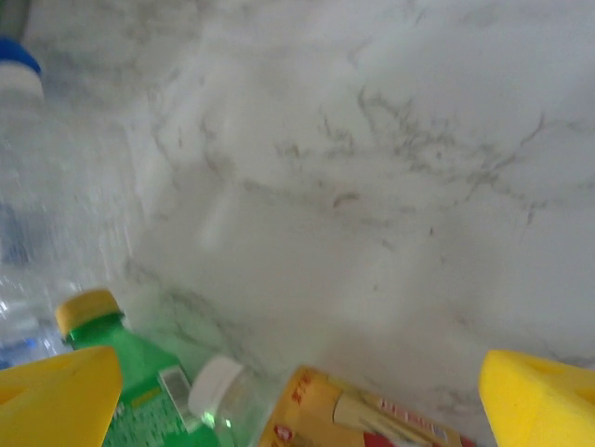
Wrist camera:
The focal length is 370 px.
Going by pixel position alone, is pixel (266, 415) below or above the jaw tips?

Below.

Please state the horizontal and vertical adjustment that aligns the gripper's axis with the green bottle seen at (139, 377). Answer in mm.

Left by 76 mm and down by 66 mm.

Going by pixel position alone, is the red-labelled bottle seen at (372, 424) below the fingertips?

Yes.

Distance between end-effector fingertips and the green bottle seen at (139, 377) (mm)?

About 116 mm.

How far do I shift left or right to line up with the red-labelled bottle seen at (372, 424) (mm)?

Right by 28 mm.

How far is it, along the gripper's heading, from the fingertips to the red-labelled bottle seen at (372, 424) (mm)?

About 28 mm.

